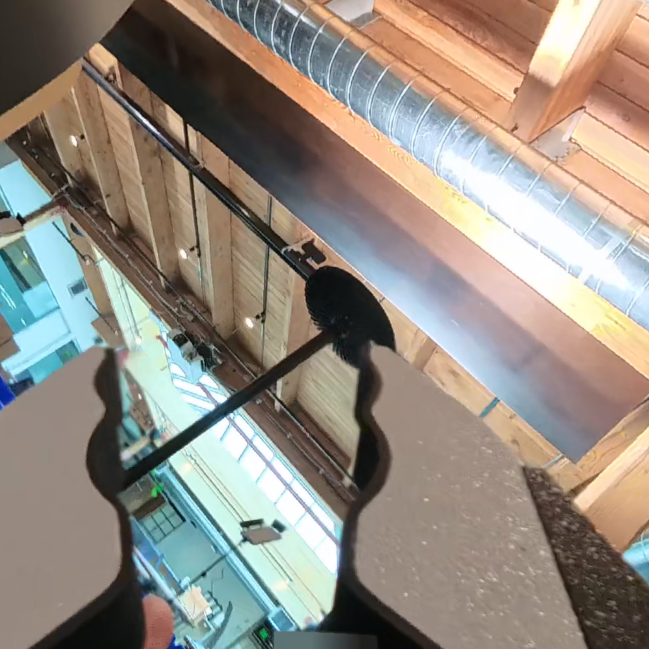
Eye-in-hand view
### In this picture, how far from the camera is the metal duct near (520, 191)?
~216.4 centimeters.

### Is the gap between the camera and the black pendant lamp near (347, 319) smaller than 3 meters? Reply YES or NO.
YES.

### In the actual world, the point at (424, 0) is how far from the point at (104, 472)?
~336.6 centimeters.

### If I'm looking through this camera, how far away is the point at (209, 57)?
~338.9 centimeters.

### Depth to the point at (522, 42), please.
~280.8 centimeters.

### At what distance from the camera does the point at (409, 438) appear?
~9.7 centimeters.

